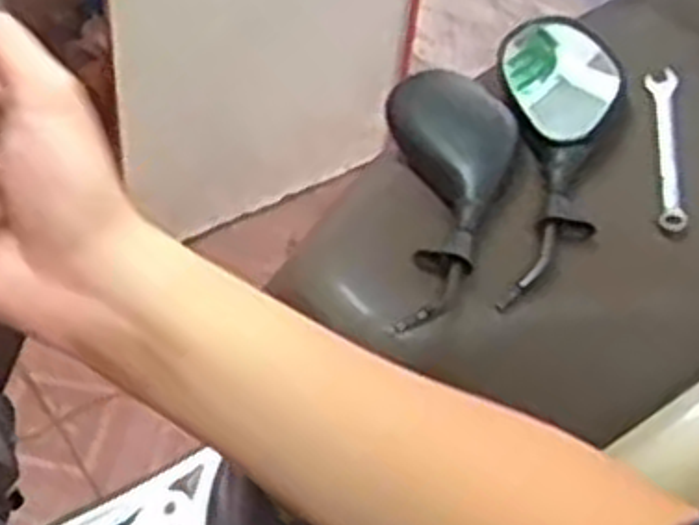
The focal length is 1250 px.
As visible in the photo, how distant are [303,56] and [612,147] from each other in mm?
974

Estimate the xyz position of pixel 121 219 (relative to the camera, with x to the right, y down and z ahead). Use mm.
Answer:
(-83, -15, 450)

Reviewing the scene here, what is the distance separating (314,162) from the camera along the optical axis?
2.02 metres

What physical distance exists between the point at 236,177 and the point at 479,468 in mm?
1553

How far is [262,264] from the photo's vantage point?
209.1 centimetres

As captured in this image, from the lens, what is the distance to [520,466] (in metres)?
0.48

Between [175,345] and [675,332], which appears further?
[675,332]

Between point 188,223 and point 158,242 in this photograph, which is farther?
point 188,223

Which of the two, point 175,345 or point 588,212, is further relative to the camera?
point 588,212

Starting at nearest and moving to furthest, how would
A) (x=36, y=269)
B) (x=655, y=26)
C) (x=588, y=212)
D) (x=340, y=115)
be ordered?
(x=36, y=269) → (x=588, y=212) → (x=655, y=26) → (x=340, y=115)

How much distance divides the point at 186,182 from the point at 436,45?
64.4 centimetres

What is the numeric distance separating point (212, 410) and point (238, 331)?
0.104ft

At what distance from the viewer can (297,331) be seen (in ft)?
1.57

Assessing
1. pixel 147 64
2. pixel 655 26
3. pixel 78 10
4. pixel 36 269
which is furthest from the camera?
pixel 78 10

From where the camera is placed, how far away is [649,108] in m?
1.00

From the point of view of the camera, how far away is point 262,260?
6.860 ft

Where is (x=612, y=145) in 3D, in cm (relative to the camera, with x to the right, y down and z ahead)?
(20.0, -8.9, 97.0)

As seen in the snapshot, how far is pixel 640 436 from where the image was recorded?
106.4 centimetres

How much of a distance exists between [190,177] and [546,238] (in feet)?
3.68

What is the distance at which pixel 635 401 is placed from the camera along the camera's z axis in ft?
3.42

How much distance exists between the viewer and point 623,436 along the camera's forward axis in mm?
1060

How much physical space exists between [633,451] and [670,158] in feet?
0.82

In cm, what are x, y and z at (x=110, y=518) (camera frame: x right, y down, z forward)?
(-24.1, 25.8, 125.2)
